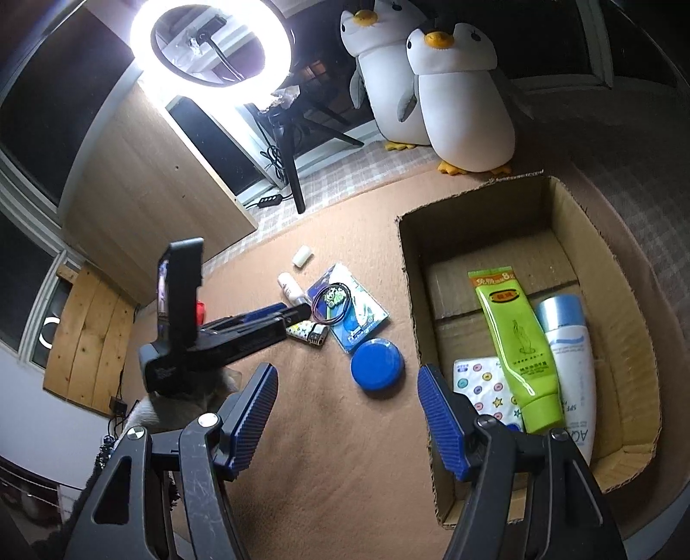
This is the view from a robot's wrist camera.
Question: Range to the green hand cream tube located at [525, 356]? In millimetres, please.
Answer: 157 mm

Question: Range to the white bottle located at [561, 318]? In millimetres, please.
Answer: 158 mm

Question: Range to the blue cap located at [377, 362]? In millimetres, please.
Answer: 243 mm

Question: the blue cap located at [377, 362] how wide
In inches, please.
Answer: 2 in

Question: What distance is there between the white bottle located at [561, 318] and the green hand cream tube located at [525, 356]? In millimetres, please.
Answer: 47 mm

